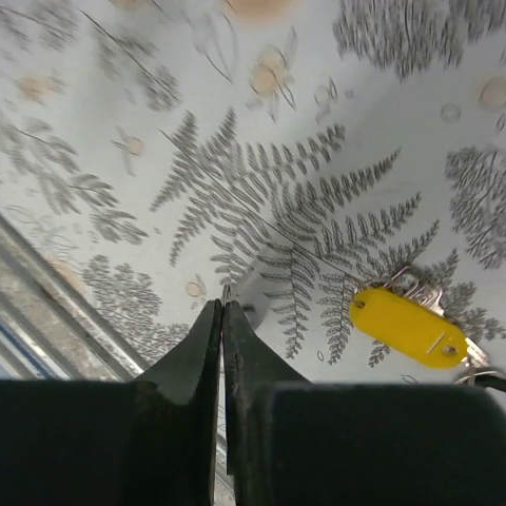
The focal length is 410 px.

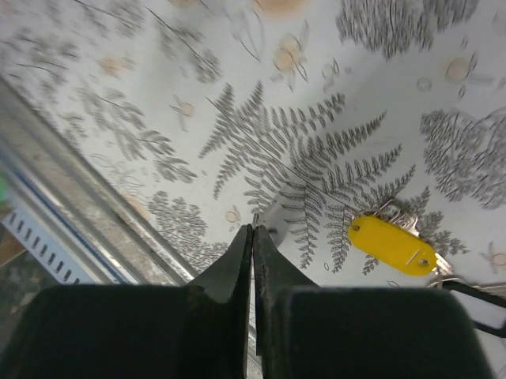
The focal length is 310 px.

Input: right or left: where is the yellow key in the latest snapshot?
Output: right
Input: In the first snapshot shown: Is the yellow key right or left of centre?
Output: right
